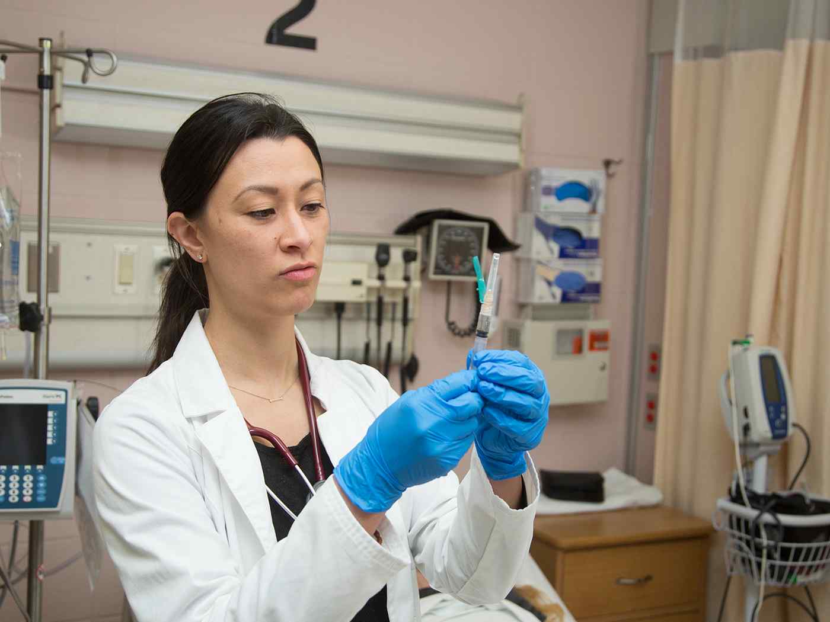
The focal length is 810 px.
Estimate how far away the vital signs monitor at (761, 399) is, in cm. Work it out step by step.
Opposite edges: (749, 340), (758, 446)
Physical size ≈ 33.2 cm
Apparent size = √((758 - 749)² + (446 - 340)²) = 106 px
Distance = focal length · physical size / apparent size = 810 · 33.2 / 106 = 253.7 cm
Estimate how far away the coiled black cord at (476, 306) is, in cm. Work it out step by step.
Opposite edges: (474, 282), (472, 336)
Physical size ≈ 20.5 cm
Apparent size = √((474 - 472)² + (336 - 282)²) = 54 px
Distance = focal length · physical size / apparent size = 810 · 20.5 / 54 = 307.5 cm
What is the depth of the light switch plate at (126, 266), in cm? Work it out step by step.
Opposite edges: (125, 245), (124, 293)
Physical size ≈ 14.9 cm
Apparent size = √((125 - 124)² + (293 - 245)²) = 48 px
Distance = focal length · physical size / apparent size = 810 · 14.9 / 48 = 251.4 cm
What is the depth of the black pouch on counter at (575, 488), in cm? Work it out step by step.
Opposite edges: (540, 485), (604, 487)
Physical size ≈ 23.7 cm
Apparent size = √((604 - 540)² + (487 - 485)²) = 64 px
Distance = focal length · physical size / apparent size = 810 · 23.7 / 64 = 300.0 cm
